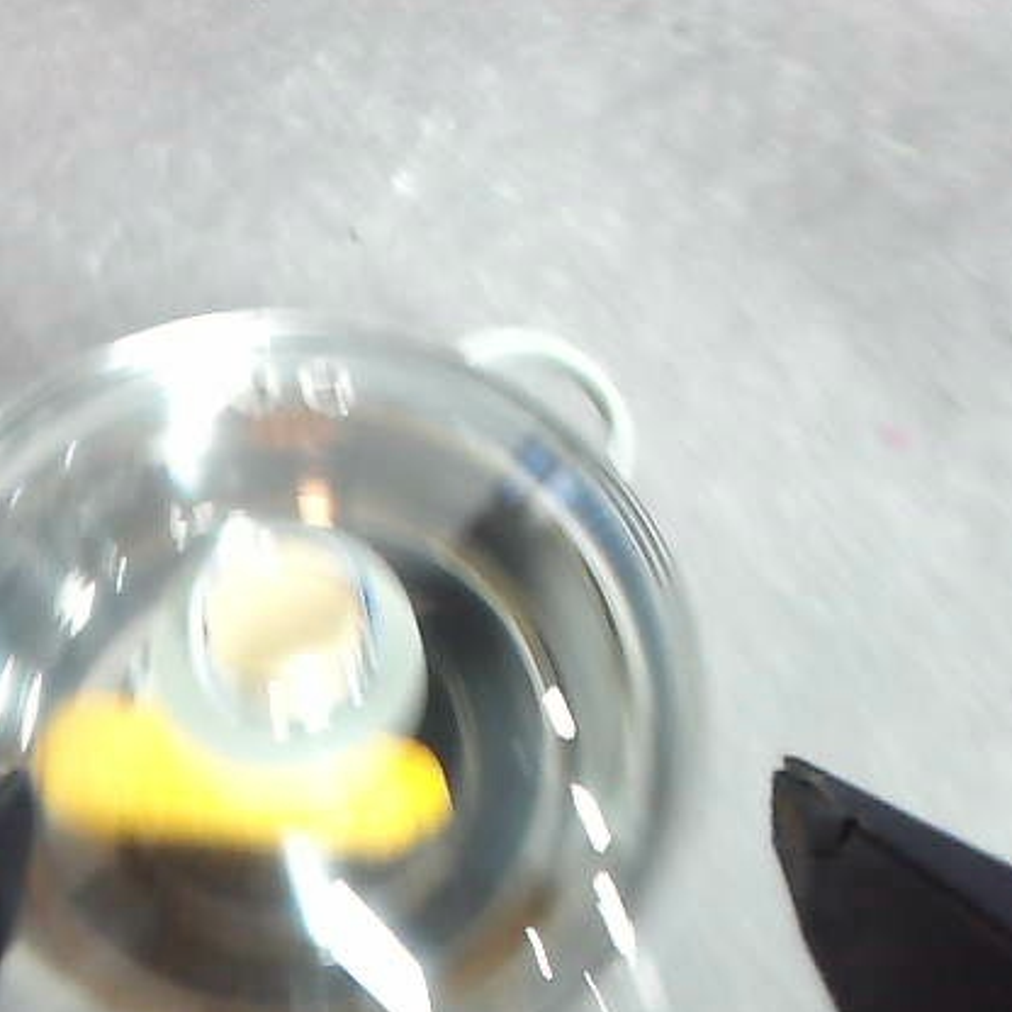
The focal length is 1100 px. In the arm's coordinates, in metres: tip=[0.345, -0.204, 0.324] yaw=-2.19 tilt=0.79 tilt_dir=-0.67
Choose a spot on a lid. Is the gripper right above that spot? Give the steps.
Lid: pixel (266, 696)
Where the gripper would land: (367, 999)
Offset right in the picture ≈ -0.026 m
Offset up in the picture ≈ 0.052 m
Picture right, in the arm's axes = (cos(yaw), sin(yaw)) = (cos(-2.19), sin(-2.19)) = (-0.580, -0.814)
Picture up, in the arm's axes = (-sin(yaw), cos(yaw)) = (0.814, -0.580)
Move = offset right × picture right + offset up × picture up = -0.026 × (-0.580, -0.814) + 0.052 × (0.814, -0.580) = (0.057, -0.009) m
Goal = tip + move = (0.345, -0.204) + (0.057, -0.009) = (0.402, -0.213) m
Distance to move = √(0.057² + (-0.009)²) = 0.058 m
Lined up (within 0.02 m)? 0.058 ≥ 0.02, so no
